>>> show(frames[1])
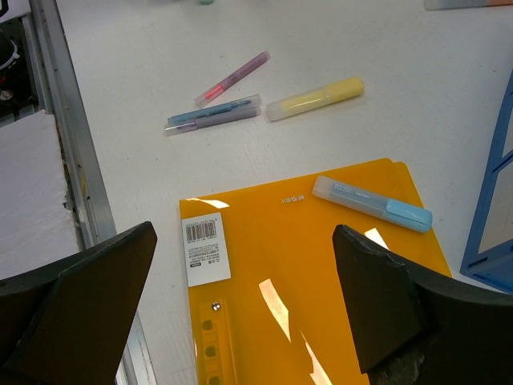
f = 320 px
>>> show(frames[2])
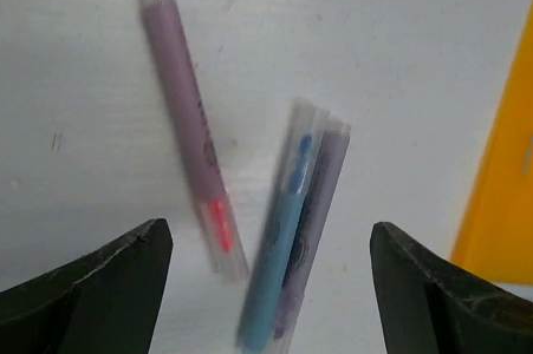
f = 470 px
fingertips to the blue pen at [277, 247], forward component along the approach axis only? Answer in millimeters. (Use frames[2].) 27 mm more.
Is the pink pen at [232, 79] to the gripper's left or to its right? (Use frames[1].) Left, judging by the image.
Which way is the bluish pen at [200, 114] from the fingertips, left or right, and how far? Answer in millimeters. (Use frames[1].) Just about 65 mm left.
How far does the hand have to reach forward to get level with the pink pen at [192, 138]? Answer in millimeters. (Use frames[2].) 43 mm ahead.
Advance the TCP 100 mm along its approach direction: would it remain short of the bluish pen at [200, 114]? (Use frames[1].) yes
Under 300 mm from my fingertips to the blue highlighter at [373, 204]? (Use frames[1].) yes
